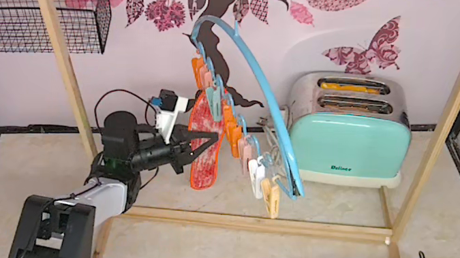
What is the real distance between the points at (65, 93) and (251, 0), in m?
0.459
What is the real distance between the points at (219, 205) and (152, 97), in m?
0.325
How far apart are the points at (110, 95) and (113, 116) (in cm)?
7.3
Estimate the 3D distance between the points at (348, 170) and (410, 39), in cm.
32.6
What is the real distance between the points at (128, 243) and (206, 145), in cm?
27.1
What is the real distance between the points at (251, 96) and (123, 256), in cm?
50.2
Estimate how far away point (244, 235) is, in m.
1.045
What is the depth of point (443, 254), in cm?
101.9
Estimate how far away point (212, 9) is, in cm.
104.2
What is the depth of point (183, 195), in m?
1.113
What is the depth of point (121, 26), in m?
1.066
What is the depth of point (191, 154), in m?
0.945
